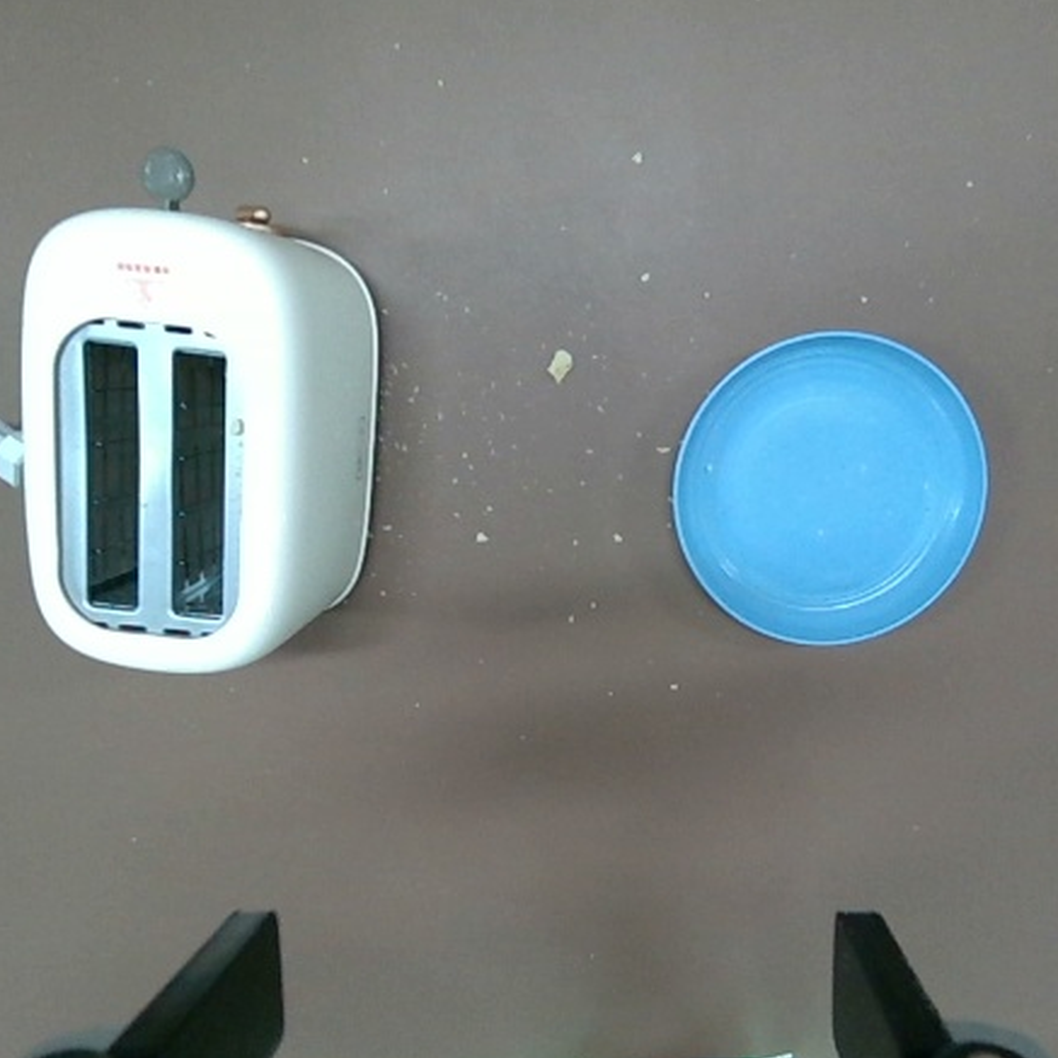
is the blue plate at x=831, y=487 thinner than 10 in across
yes

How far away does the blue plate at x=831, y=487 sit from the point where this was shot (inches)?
roughly 23.9 in

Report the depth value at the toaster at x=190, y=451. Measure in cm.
roughly 46.3 cm

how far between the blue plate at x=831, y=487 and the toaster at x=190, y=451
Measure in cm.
roughly 37.9 cm

